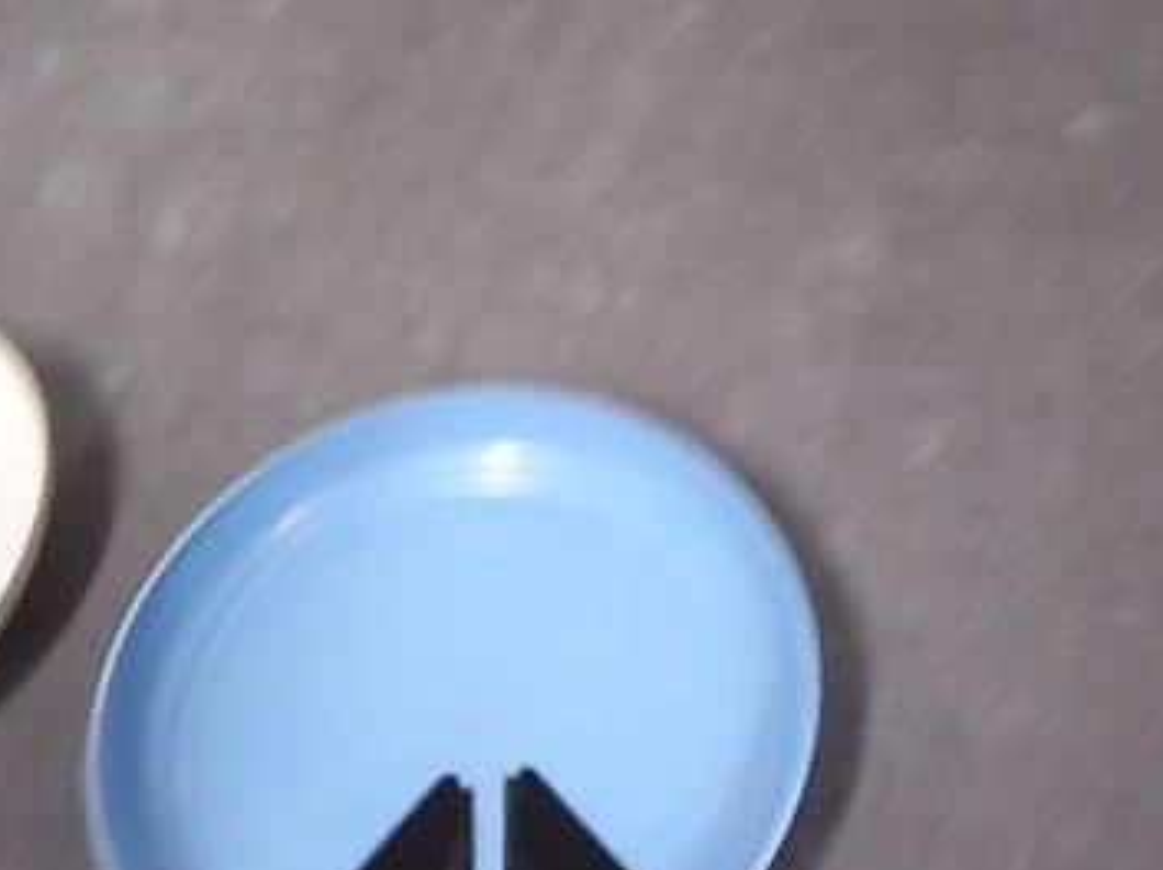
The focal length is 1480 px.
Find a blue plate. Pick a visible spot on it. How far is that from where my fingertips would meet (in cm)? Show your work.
Where the fingertips would meet: at (492, 823), depth ≈ 12.3 cm
Blue plate: at (479, 584), depth ≈ 43.5 cm
Forward = object depth - fingertip depth = 43.5 - 12.3 = 31.2 cm
Right of the fingertips ≈ -0.1 cm
Down from the fingertips ≈ 0.5 cm
Distance = √(forward² + right² + down²) = √(31.2² + (-0.1)² + 0.5²) = 31.2 cm
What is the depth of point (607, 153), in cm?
53.1
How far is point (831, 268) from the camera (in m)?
0.48
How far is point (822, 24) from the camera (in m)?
0.54
